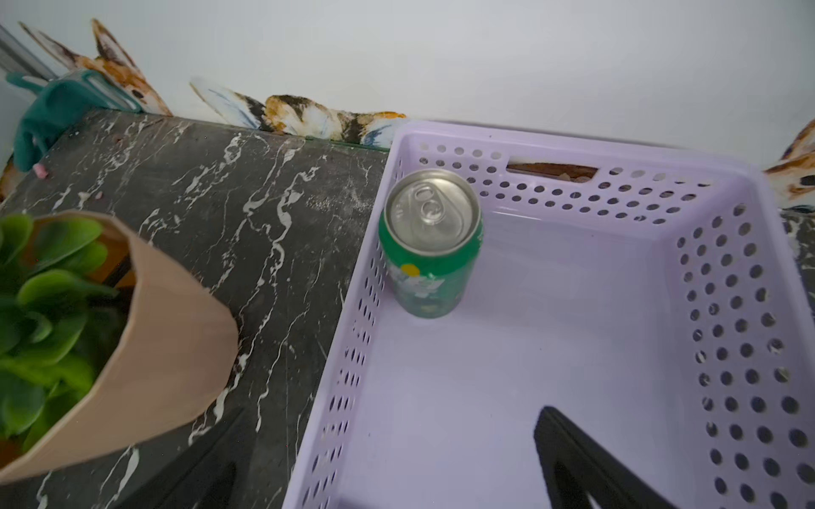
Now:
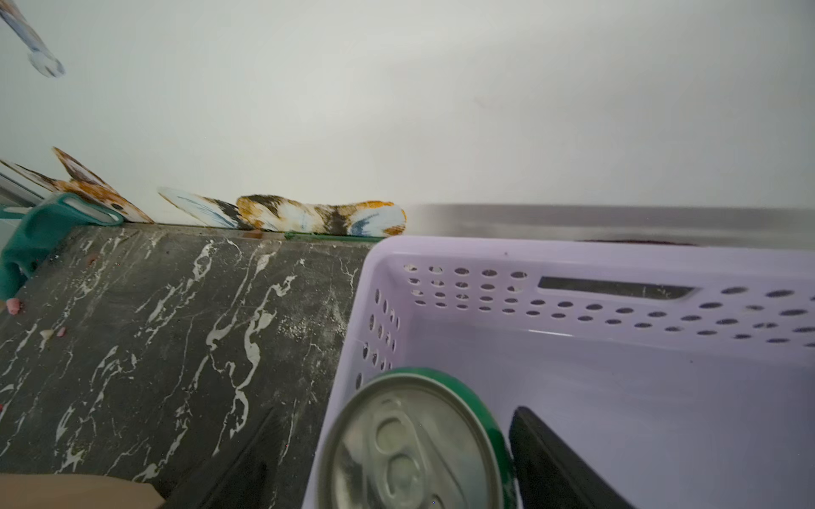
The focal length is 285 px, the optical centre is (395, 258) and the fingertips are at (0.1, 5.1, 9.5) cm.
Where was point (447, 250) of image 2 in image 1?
[451, 132]
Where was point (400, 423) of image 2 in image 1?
[429, 190]
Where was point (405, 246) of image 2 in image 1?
[423, 127]
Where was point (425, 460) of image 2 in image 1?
[443, 202]
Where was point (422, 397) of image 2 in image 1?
[440, 182]
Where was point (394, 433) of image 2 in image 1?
[427, 193]
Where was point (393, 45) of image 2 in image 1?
out of view
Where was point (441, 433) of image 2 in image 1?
[450, 193]
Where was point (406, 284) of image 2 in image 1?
[418, 164]
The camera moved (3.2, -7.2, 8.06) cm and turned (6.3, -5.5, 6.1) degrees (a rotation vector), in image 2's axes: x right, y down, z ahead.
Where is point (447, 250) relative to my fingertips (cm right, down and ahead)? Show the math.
Match in image 1: (451, 132)
Lens distortion: small, but non-square pixels can throw off triangulation
Depth by eye ~ 15.8 cm
Right of the camera = (x - centre x) * depth / focal length = (447 - 395) * 15.8 / 285 = 2.9 cm
Down from the camera = (y - centre y) * depth / focal length = (250 - 258) * 15.8 / 285 = -0.4 cm
From the fingertips = (right, down, depth) - fingertips = (2.9, -0.4, 15.8) - (0.1, 5.1, 9.5) = (2.8, -5.5, 6.3) cm
Would closing now pinch that exact spot? no
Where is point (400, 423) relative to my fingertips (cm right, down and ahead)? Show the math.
Match in image 1: (429, 190)
Lens distortion: small, but non-square pixels can throw off triangulation
Depth by eye ~ 9.3 cm
Right of the camera ~ 0.2 cm
Down from the camera ~ 5.1 cm
From the fingertips = (right, down, depth) - fingertips = (0.2, 5.1, 9.3) - (0.1, 5.1, 9.5) = (0.1, 0.0, -0.2) cm
Would closing now pinch that exact spot? yes
